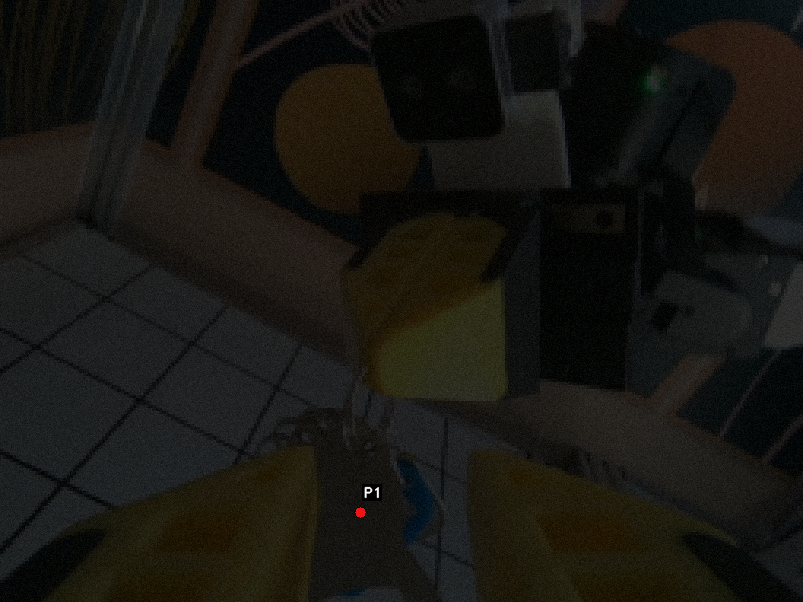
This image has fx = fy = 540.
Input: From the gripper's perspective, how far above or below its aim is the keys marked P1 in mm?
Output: down: 36 millimeters
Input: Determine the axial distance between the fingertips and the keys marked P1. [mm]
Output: 22 millimeters
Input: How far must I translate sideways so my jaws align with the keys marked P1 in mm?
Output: left: 7 millimeters
